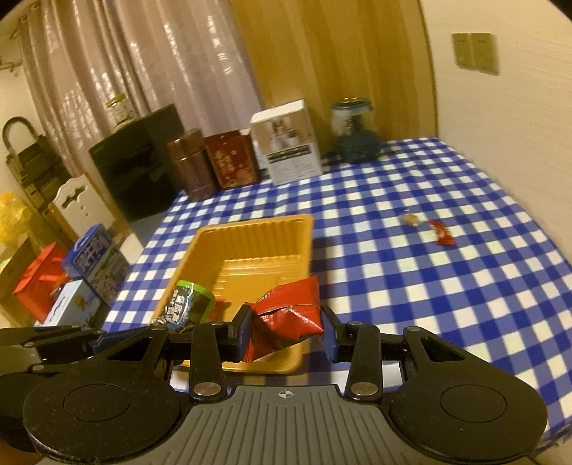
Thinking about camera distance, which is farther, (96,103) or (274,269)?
(96,103)

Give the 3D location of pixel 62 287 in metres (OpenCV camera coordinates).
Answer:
(-0.909, 0.161, 0.802)

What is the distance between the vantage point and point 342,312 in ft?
1.124

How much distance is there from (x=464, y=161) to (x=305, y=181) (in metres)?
0.424

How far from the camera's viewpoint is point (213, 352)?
0.244ft

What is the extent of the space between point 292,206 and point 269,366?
0.395 m

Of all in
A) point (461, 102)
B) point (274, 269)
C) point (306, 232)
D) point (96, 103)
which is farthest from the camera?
point (96, 103)

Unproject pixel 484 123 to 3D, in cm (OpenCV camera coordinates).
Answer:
(44.8, -28.0, 42.9)

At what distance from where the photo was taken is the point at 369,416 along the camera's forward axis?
4.8 centimetres

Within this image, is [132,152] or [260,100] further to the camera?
[260,100]

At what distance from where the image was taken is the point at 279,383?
11.25 inches

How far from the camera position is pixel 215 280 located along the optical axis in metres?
0.456

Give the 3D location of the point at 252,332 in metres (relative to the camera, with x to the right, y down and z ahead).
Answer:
(-0.017, 0.043, 0.132)

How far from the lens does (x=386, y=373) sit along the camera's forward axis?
24.7 centimetres

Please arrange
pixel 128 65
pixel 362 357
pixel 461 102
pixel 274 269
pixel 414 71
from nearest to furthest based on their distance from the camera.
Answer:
pixel 362 357 → pixel 274 269 → pixel 461 102 → pixel 414 71 → pixel 128 65

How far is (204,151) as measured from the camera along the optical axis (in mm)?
677

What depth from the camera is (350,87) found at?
2.049ft

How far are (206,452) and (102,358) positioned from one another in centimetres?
4.5

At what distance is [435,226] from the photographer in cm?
41.0

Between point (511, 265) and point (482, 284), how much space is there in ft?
0.235

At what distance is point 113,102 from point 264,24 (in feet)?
2.167

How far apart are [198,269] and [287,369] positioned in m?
0.256

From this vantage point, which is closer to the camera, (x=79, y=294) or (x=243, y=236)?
(x=243, y=236)
